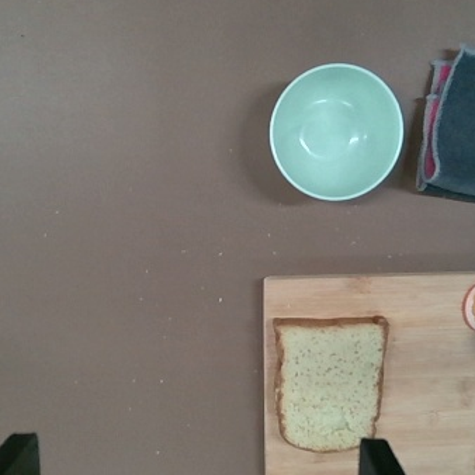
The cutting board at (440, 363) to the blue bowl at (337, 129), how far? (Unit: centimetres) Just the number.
26.5
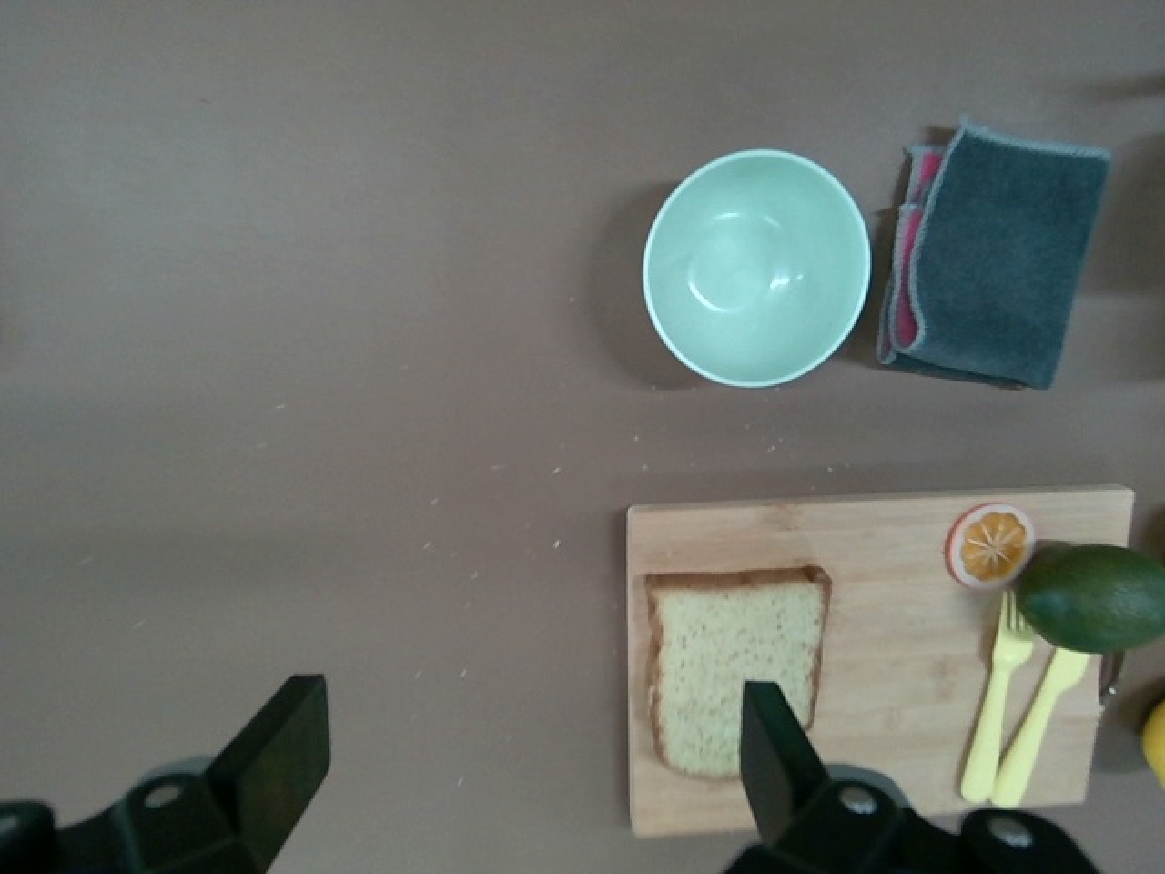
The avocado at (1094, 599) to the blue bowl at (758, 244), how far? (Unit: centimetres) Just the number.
27.9
